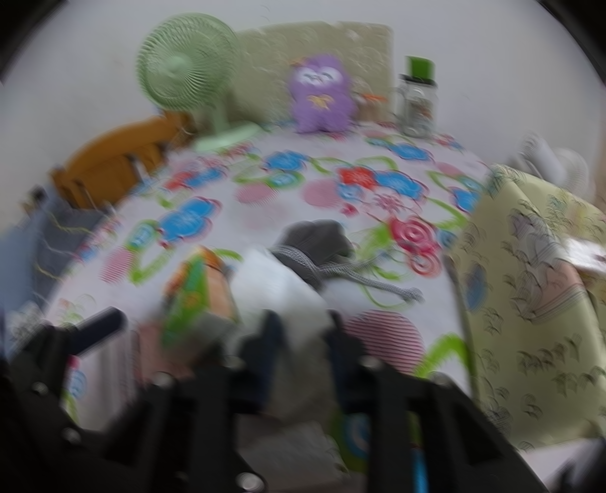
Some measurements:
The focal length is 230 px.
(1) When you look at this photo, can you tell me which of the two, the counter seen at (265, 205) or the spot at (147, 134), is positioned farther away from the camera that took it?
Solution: The spot at (147, 134)
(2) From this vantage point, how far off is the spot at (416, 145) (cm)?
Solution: Around 39.0 cm
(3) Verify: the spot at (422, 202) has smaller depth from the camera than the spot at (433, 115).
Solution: Yep
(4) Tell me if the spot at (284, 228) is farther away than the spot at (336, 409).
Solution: Yep
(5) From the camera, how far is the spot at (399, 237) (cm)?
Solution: Around 21.0 cm
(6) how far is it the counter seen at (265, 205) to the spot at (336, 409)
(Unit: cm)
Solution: Around 22.2 cm
